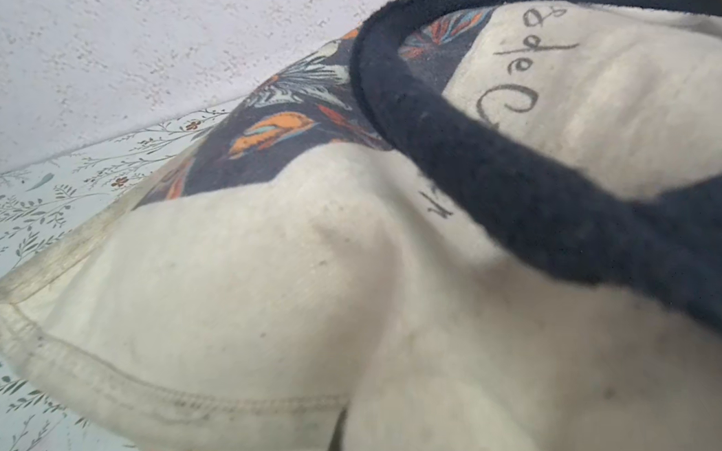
Input: Checking: how far is the canvas bag at (228, 317) from my camera right now (inches)? No need to be exact. Write numbers in words.
Output: Five inches.
Input: Checking: how far is the point at (42, 117) from my camera right now (inches)? No need to be exact. Write numbers in words.
Output: Twenty-one inches.
Input: Checking: how far is the point at (36, 243) from my camera right now (inches)? No need to be exact. Write numbers in words.
Output: Seventeen inches.
Input: Checking: how far is the point at (270, 42) from my camera right now (inches)? No need to be exact. Write numbers in words.
Output: Twenty-one inches.
